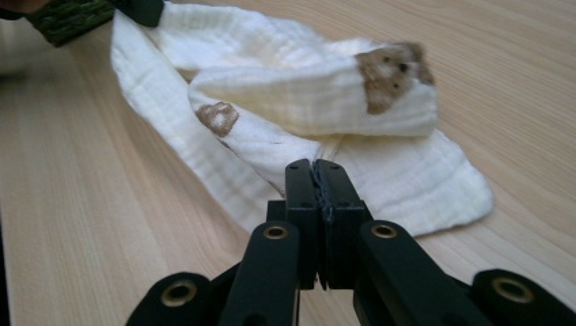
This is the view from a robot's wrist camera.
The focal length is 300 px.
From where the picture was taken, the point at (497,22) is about 21.8 cm away.
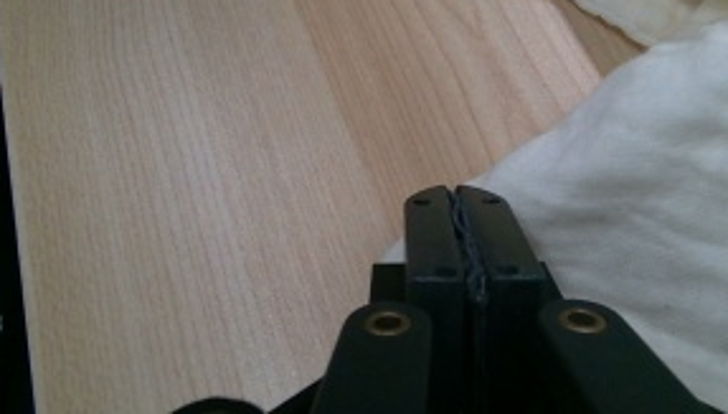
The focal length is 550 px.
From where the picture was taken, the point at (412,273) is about 7.6 cm away.
